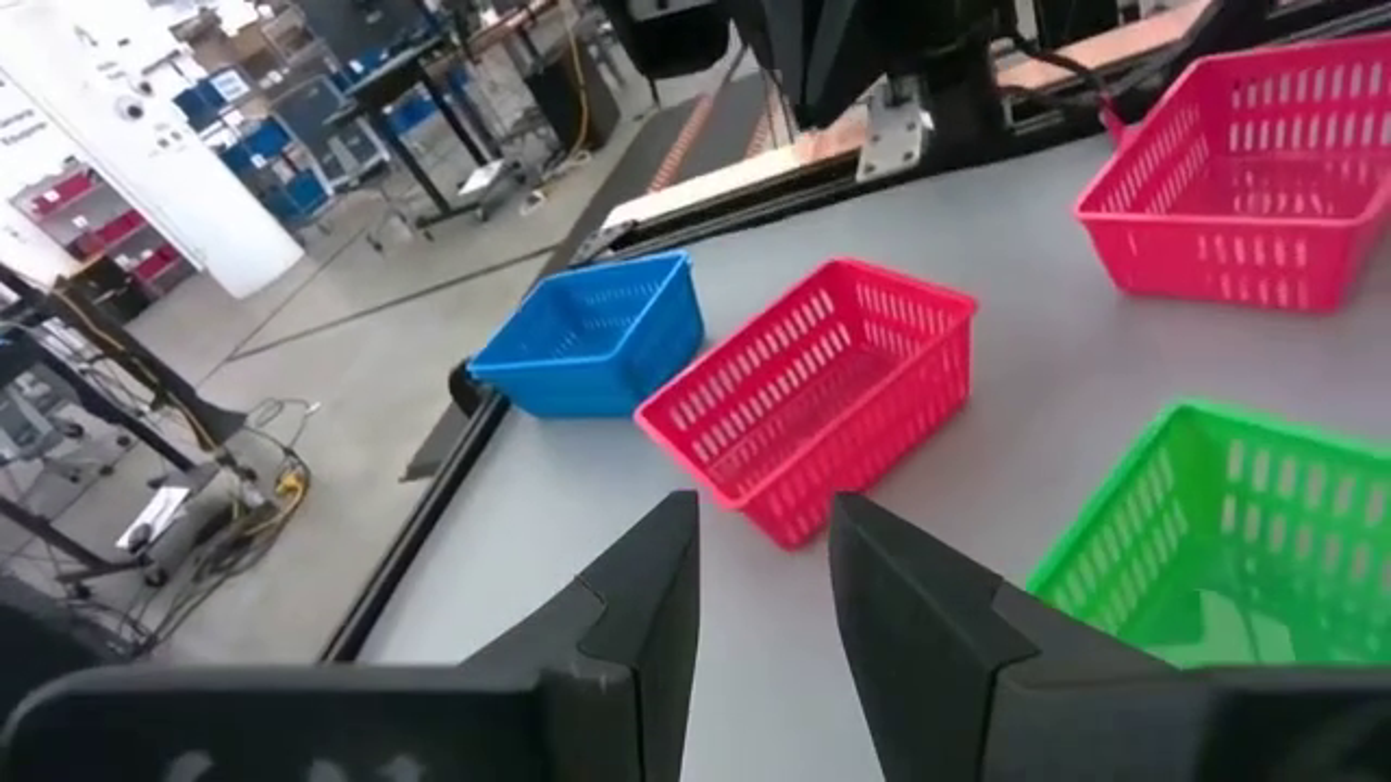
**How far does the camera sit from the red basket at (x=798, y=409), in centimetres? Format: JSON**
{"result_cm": 40.4}

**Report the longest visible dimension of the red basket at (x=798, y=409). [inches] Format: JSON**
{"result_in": 6.3}

